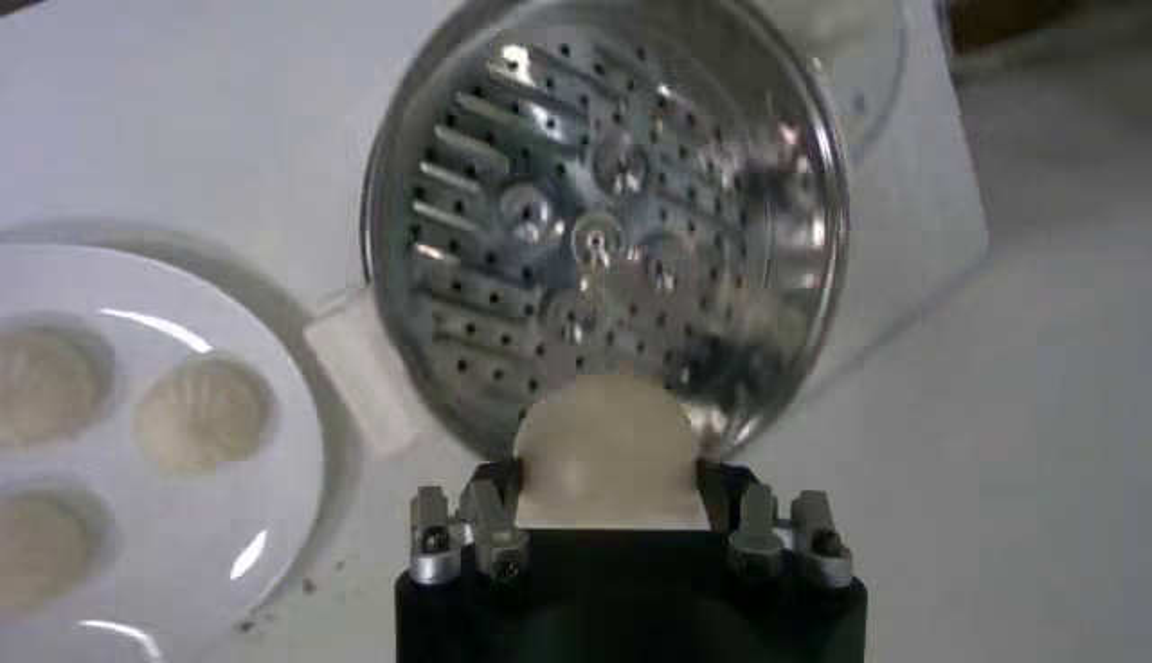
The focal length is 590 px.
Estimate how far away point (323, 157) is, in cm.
45.1
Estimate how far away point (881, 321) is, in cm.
67.7
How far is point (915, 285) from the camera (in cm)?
68.6
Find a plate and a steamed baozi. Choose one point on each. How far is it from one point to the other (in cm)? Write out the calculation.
Plate: at (202, 535), depth ~ 46.1 cm
Steamed baozi: at (202, 413), depth ~ 44.4 cm
Difference across the image ~ 10.0 cm
Depth difference = 46.1 - 44.4 = 1.7 cm
Distance = sqrt(difference across the image**2 + depth difference**2) = sqrt(10.0**2 + 1.7**2) = 10.1 cm
